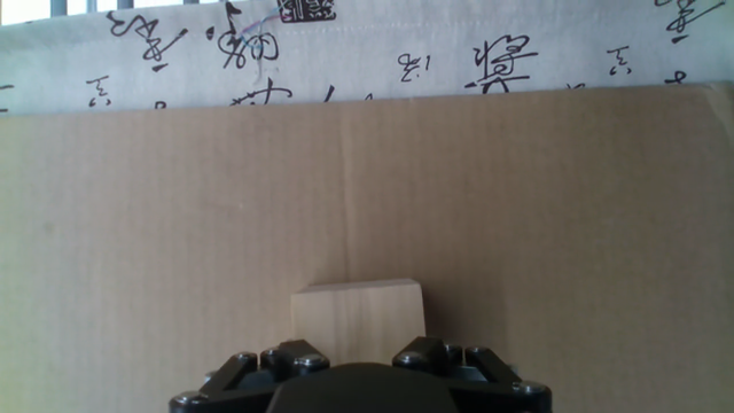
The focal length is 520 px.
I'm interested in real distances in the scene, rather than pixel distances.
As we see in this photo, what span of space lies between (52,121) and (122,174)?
2.05 inches

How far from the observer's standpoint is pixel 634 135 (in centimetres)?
29.7

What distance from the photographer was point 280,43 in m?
0.300

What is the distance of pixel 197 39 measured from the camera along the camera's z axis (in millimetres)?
297

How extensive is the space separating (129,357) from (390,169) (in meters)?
0.177

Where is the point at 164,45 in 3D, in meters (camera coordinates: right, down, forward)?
(-0.117, -0.089, 0.297)

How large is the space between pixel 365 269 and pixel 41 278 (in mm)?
179

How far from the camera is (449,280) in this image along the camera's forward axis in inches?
11.33

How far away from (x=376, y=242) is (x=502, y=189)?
0.254 feet

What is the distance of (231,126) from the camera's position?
0.976 ft

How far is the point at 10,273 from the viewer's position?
0.288 meters

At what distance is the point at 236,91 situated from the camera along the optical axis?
303mm

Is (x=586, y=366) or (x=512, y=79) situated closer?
(x=586, y=366)

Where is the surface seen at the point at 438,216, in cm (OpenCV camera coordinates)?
(3.9, 0.8, 29.1)

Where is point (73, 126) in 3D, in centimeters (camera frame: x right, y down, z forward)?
(-16.9, -4.3, 29.7)

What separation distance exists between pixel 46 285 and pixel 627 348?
321 millimetres

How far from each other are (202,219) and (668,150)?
0.266 m

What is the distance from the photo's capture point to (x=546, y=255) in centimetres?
28.9

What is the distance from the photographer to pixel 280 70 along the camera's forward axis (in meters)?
0.303
